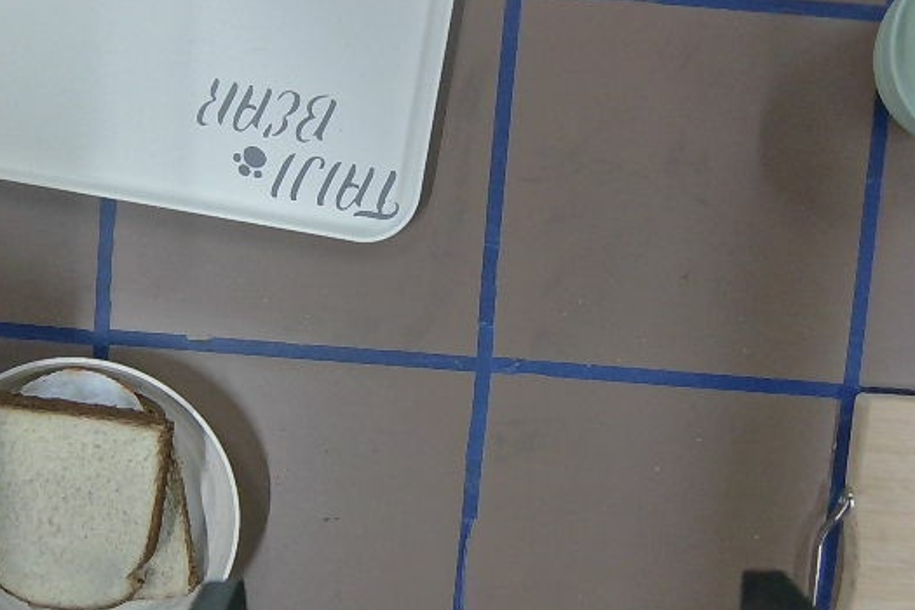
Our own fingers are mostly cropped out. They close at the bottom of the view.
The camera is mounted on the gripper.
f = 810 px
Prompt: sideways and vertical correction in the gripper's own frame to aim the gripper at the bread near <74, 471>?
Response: left: 8.8 in; down: 3.1 in

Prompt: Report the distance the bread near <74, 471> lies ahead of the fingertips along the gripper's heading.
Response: 12.3 in

